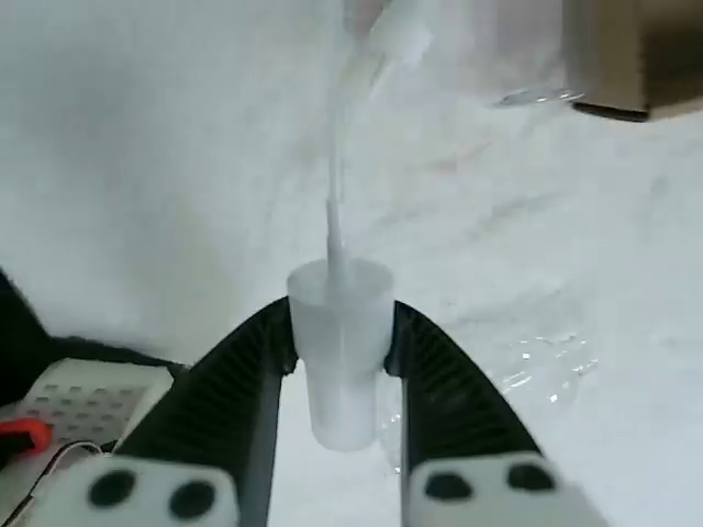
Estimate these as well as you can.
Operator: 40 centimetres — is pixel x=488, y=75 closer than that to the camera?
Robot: yep
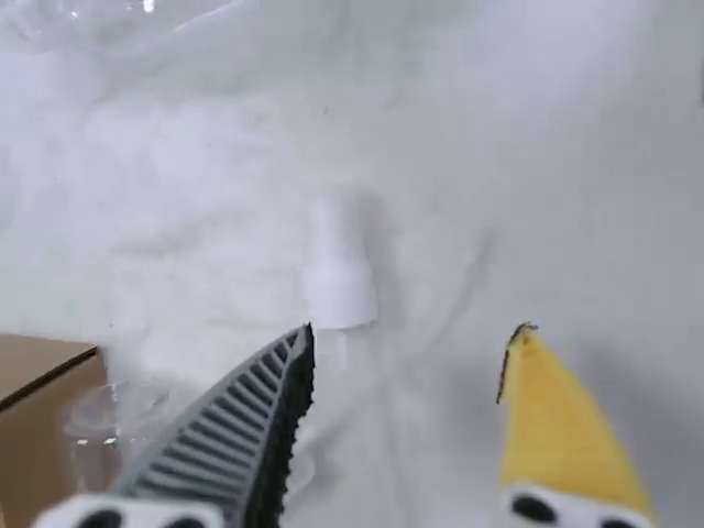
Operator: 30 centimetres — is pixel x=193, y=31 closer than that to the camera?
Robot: yep
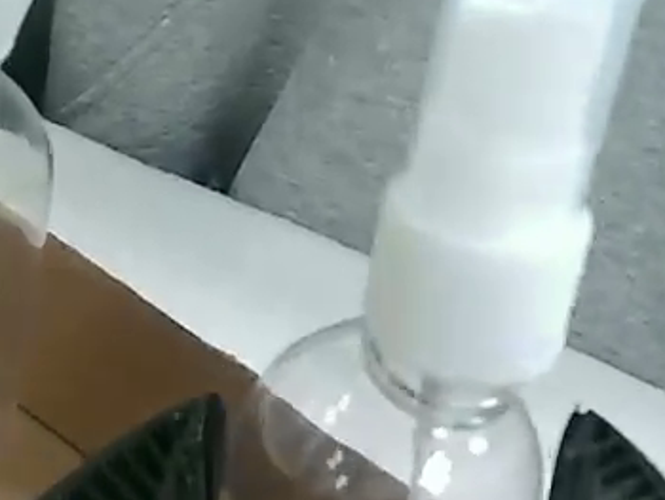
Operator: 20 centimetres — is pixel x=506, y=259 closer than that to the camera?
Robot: yep
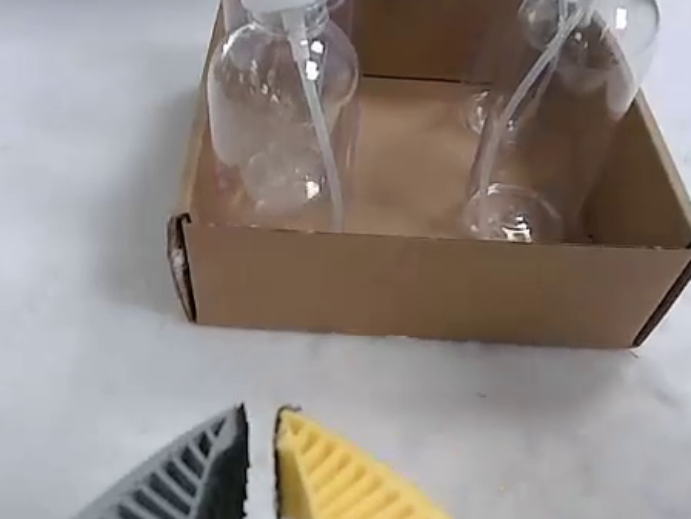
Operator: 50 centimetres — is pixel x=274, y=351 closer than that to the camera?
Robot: yep
